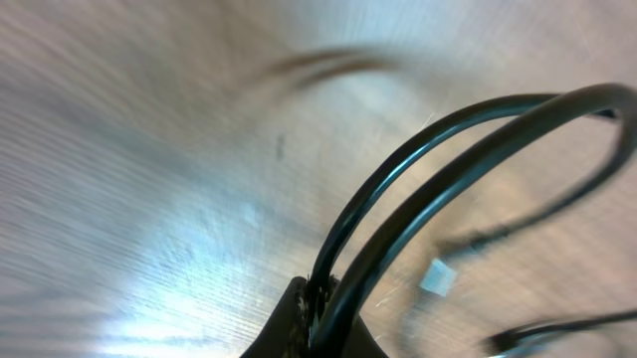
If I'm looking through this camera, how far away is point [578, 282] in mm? 226 mm
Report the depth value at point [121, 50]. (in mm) 126 mm
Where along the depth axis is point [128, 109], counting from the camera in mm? 135 mm
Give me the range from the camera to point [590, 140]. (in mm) 180 mm
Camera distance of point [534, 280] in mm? 217 mm
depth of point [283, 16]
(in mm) 131 mm
